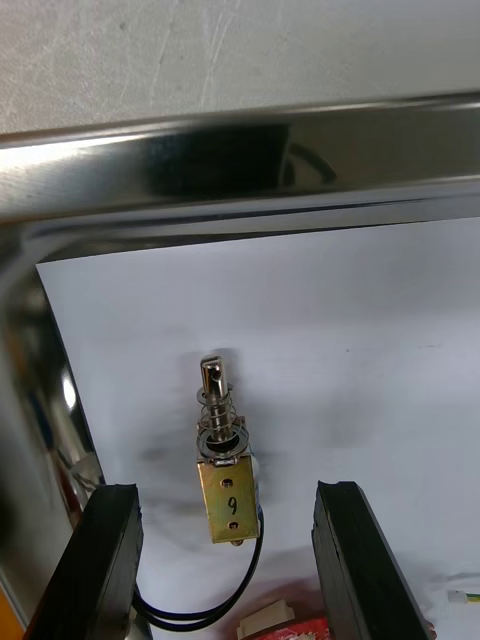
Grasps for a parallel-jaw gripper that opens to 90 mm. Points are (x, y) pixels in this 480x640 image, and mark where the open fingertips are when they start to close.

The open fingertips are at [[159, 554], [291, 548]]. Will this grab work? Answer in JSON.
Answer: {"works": false, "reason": "misses"}

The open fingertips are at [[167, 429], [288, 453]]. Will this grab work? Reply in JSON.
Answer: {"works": true}

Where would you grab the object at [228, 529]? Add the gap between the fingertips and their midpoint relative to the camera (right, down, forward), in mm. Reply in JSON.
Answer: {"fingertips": [[156, 447], [292, 435]], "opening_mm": 37, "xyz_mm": [-2, 35, 106]}

